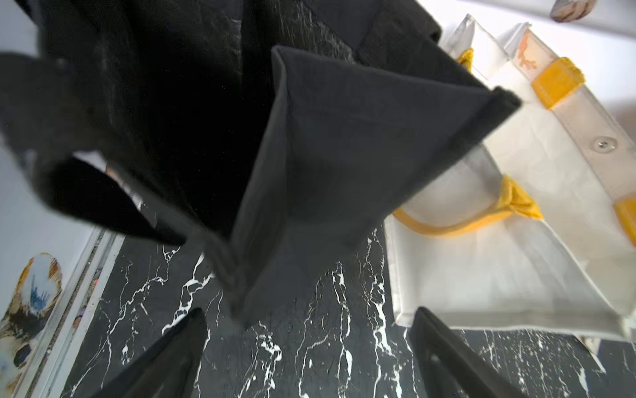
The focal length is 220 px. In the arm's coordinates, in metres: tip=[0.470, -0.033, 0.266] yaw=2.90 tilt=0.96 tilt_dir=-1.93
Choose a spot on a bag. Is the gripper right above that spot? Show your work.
Bag: pixel (522, 256)
Spot straight below the gripper: (283, 318)
Error right in the picture ≈ 0.175 m
Error up in the picture ≈ 0.040 m
Picture right, in the arm's axes = (cos(yaw), sin(yaw)) = (cos(2.90), sin(2.90)) = (-0.971, 0.239)
Picture up, in the arm's axes = (-sin(yaw), cos(yaw)) = (-0.239, -0.971)
Move = error right × picture right + error up × picture up = 0.175 × (-0.971, 0.239) + 0.040 × (-0.239, -0.971) = (-0.179, 0.003) m
New position = tip + move = (0.470, -0.033) + (-0.179, 0.003) = (0.291, -0.030) m
Length of the move = √((-0.179)² + 0.003²) = 0.179 m
Lined up (within 0.02 m)? 0.179 ≥ 0.02, so no
